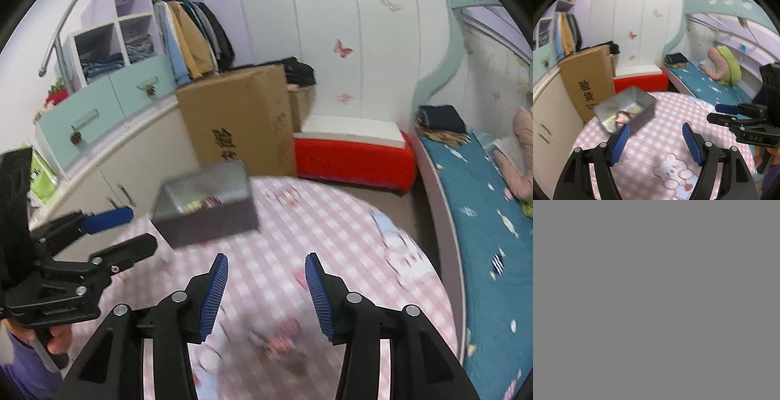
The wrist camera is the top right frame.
- the grey metal tin at (632, 107) depth estimate: 30.1 cm.
- camera distance the tall cardboard box at (587, 80) minus point (692, 105): 30.0 cm.
- 3D dist point (691, 116) to the tall cardboard box at (587, 80): 80.0 cm.
- the pink checked cloth at (671, 117) camera depth: 29.1 cm.
- point (691, 144) camera depth: 8.3 cm.
- depth reading for point (655, 133): 24.5 cm.
